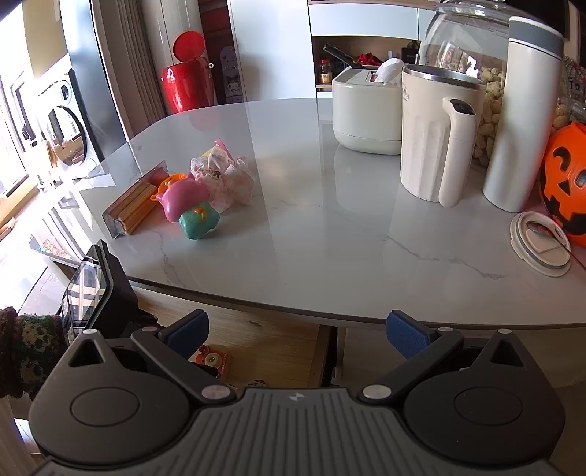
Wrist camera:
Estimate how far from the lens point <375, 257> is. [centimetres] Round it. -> 22
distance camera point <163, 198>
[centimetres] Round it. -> 25
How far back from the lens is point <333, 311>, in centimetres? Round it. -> 19
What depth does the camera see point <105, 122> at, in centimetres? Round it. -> 120
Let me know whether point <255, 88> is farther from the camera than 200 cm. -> no
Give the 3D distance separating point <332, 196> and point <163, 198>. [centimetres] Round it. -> 17
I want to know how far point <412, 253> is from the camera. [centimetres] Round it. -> 22
